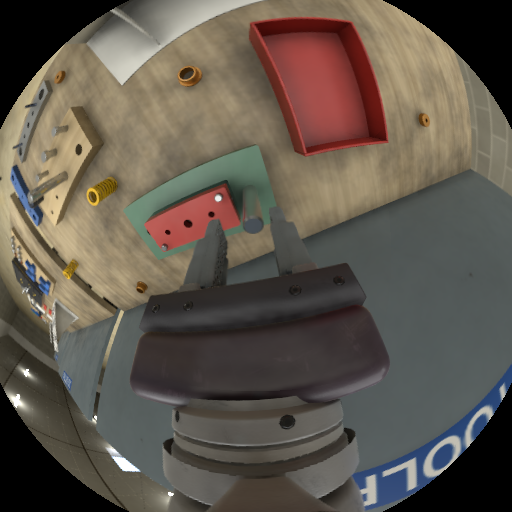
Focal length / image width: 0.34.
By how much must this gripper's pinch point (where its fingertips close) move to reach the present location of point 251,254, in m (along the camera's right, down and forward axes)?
(-0.001, 0.023, 0.193)

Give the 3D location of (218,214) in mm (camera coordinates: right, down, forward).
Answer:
(-48, -53, 211)

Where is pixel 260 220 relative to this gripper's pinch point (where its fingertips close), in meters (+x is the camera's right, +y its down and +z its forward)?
(0.012, -0.006, 0.002)

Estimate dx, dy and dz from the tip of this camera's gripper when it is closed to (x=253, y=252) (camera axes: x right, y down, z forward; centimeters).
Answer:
(0.3, 1.9, 19.0)

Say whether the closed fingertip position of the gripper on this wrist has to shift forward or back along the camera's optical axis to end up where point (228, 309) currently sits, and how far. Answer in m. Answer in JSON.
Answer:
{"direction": "back", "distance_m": 0.090}

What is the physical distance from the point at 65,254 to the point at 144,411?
49.9 cm

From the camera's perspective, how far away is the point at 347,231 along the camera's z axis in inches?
11.12

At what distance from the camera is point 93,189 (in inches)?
6.55

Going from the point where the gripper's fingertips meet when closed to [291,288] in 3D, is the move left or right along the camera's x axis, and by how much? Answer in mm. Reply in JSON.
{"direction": "right", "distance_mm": 21}

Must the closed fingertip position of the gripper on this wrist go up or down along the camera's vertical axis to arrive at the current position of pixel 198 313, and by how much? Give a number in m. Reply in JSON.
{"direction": "down", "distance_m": 0.049}

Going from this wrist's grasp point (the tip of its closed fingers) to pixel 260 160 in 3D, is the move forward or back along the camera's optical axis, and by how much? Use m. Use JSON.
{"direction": "forward", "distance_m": 0.050}

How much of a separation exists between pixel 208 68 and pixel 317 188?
25.6cm

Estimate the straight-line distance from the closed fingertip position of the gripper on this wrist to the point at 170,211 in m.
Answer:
0.120

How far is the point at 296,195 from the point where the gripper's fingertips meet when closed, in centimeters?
15.6

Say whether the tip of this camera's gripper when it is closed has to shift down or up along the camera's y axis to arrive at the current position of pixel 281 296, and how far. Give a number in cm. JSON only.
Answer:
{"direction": "down", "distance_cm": 4.1}

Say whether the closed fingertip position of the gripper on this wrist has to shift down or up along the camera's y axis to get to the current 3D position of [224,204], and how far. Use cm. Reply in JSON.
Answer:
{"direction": "up", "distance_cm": 3.7}

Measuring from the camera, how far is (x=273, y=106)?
0.173 metres

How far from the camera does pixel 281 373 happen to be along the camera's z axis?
0.040 metres

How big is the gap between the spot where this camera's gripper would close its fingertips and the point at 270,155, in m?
0.144

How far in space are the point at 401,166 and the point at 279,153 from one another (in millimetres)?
252
